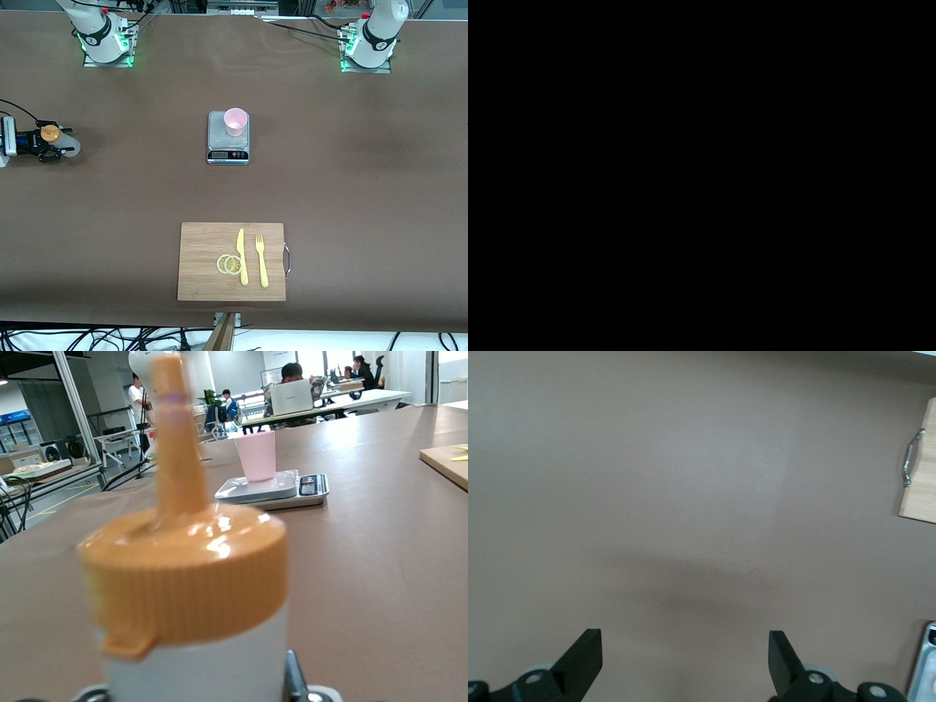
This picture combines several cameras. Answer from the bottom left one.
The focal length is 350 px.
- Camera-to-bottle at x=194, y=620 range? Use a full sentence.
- The bottle at x=194, y=620 has a depth from the camera of 78 mm.
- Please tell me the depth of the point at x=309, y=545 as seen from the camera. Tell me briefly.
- The depth of the point at x=309, y=545 is 433 mm.
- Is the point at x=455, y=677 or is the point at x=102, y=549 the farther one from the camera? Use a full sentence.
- Depth comparison of the point at x=455, y=677 and the point at x=102, y=549: the farther is the point at x=455, y=677.
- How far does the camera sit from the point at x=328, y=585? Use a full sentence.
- The camera sees the point at x=328, y=585 at a depth of 338 mm.
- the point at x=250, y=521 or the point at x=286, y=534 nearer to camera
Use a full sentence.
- In this photo, of the point at x=250, y=521 and the point at x=286, y=534, the one closer to the camera is the point at x=250, y=521.
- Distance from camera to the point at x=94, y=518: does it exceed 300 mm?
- Yes.
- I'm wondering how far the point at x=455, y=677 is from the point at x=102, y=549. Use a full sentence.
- In the real scene, the point at x=102, y=549 and the point at x=455, y=677 are separated by 232 mm, point to point.
